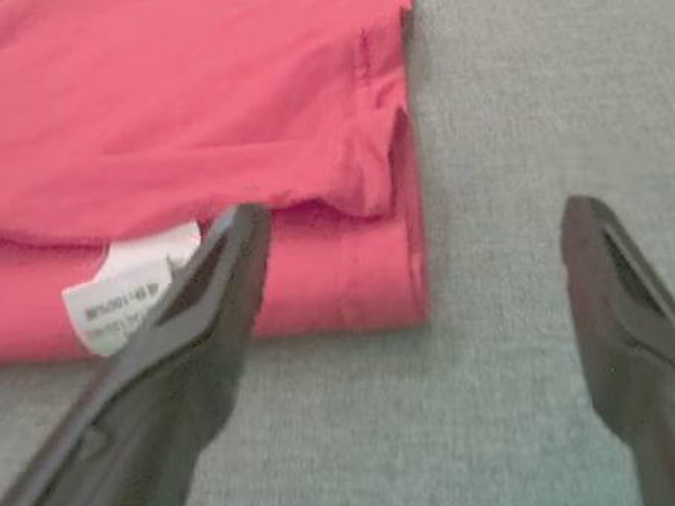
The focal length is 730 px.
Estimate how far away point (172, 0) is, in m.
0.319
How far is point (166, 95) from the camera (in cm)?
25.3
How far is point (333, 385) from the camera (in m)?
0.165
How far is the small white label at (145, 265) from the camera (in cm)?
18.2
